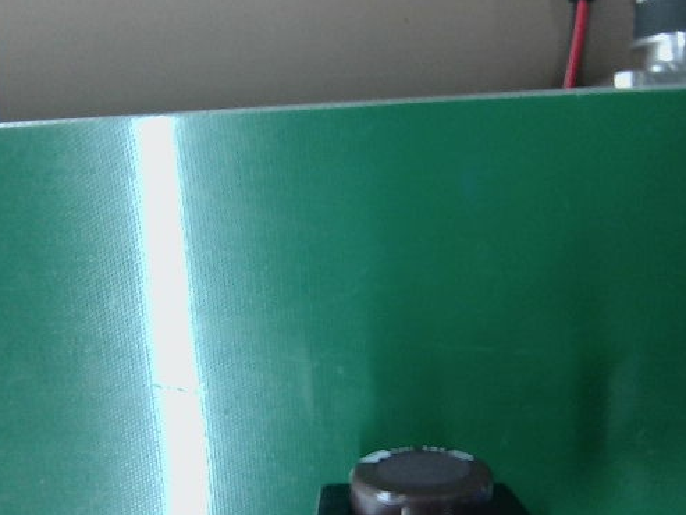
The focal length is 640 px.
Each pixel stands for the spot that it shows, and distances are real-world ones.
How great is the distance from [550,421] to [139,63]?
177 millimetres

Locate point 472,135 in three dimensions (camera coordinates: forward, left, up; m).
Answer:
(0.150, -0.030, 0.028)

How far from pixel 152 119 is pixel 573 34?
130mm

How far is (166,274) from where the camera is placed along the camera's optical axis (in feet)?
0.549

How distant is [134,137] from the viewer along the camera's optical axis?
16.3cm

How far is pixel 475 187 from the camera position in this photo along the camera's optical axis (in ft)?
0.497

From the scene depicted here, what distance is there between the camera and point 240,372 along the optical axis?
168mm

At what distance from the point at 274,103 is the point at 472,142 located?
93mm

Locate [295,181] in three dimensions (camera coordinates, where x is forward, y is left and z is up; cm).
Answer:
(15.8, 1.1, 1.8)

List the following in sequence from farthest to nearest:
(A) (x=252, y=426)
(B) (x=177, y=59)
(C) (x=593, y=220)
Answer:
(B) (x=177, y=59) > (A) (x=252, y=426) > (C) (x=593, y=220)

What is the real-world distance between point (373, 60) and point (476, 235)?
3.49 inches

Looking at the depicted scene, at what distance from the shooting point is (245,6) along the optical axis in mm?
219

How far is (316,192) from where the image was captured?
0.158m

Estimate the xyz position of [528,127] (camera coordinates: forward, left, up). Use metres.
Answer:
(0.147, -0.043, 0.030)

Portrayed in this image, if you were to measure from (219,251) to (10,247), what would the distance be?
2.22 inches

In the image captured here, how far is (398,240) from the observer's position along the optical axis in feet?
0.512

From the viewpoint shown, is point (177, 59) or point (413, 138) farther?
point (177, 59)

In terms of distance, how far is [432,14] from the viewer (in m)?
0.210

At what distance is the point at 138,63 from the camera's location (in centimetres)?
22.8

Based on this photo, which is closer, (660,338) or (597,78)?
(660,338)

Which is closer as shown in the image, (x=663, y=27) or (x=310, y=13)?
(x=663, y=27)

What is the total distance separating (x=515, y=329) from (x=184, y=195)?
0.088 meters

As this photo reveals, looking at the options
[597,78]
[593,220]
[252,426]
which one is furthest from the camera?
[597,78]
